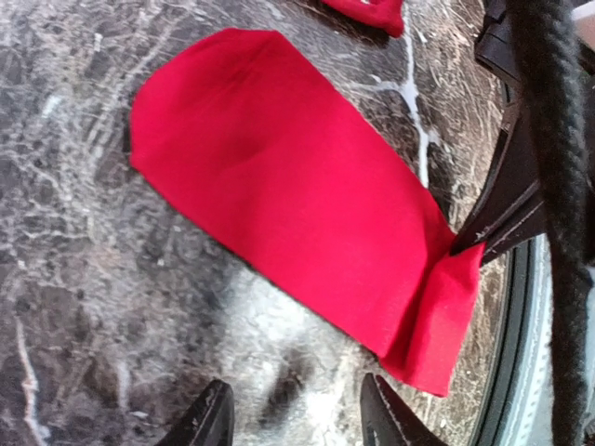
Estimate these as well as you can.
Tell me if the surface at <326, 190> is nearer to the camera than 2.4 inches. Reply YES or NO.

NO

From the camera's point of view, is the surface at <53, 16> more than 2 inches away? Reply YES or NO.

YES

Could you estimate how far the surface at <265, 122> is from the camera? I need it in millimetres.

110 millimetres

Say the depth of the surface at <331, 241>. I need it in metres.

0.116 metres

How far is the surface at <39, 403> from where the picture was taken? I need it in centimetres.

6.8 centimetres

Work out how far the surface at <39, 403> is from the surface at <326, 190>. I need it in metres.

0.126 metres

